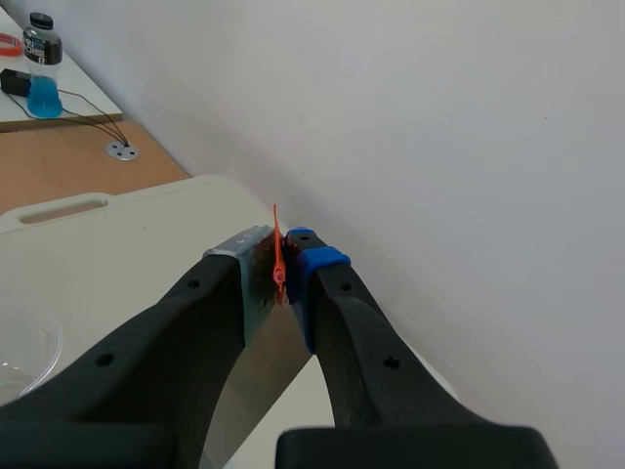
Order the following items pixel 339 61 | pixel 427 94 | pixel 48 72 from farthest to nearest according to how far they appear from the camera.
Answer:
pixel 48 72 > pixel 339 61 > pixel 427 94

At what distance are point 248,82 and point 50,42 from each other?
431mm

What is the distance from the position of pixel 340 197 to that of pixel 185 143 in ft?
1.50

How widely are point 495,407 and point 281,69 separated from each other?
72.2 cm

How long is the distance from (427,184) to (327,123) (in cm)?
20.8

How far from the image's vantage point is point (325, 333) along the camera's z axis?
0.304 feet

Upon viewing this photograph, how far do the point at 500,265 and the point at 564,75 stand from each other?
0.27 metres

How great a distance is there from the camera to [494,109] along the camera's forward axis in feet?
1.71

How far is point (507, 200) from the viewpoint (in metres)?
0.55

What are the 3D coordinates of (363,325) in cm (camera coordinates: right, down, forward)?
(0.9, 1.8, 7.5)

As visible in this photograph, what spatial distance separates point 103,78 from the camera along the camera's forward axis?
105.5 centimetres

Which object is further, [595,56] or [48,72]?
[48,72]

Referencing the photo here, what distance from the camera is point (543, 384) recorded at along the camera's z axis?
0.61m

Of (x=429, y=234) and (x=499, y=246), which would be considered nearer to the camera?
(x=499, y=246)

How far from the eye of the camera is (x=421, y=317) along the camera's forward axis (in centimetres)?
70.2

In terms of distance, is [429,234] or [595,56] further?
[429,234]

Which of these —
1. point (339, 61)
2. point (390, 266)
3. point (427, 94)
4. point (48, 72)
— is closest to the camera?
point (427, 94)

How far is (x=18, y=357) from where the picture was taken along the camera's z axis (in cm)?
34.7

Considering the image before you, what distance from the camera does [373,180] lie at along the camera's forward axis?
666mm

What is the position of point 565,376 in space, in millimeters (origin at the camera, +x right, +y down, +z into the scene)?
(382, 223, 584)

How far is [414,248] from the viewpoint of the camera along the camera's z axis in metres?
0.66

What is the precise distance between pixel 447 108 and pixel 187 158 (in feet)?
2.13

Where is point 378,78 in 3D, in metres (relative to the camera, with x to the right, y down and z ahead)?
(0.094, -0.242, 0.600)
